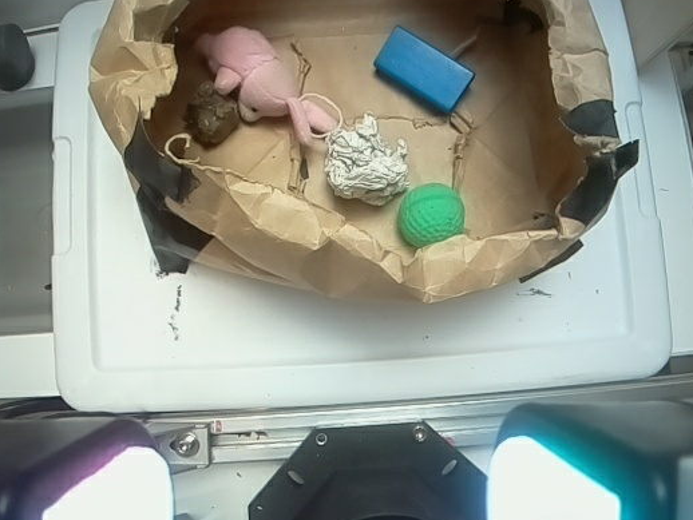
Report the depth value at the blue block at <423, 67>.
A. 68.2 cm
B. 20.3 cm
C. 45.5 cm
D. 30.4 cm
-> D
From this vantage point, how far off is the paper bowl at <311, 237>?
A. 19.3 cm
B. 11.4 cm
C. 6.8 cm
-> A
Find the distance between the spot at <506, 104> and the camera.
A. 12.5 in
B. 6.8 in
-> A
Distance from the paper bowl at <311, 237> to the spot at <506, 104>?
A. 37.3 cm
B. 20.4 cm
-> B
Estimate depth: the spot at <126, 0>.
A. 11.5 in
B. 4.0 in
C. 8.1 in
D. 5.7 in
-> C
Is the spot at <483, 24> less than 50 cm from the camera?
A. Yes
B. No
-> A
